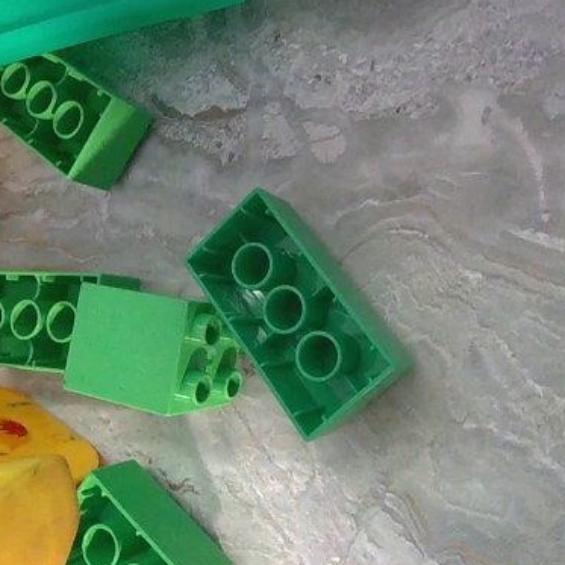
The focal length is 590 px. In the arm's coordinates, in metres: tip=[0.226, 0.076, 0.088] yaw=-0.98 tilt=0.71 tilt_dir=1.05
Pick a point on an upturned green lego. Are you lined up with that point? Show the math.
Upturned green lego: pixel (296, 312)
Spot straight below the gripper: (459, 430)
Gap right in the picture ≈ -0.043 m
Gap up in the picture ≈ 0.033 m
Picture right, in the arm's axes = (cos(yaw), sin(yaw)) = (cos(-0.98), sin(-0.98)) = (0.557, -0.830)
Picture up, in the arm's axes = (-sin(yaw), cos(yaw)) = (0.830, 0.557)
Move = gap right × picture right + gap up × picture up = -0.043 × (0.557, -0.830) + 0.033 × (0.830, 0.557) = (0.003, 0.054) m
Target = tip + move = (0.226, 0.076) + (0.003, 0.054) = (0.229, 0.130) m
Distance to move = √(0.003² + 0.054²) = 0.054 m
Lined up (within 0.02 m)? 0.054 ≥ 0.02, so no
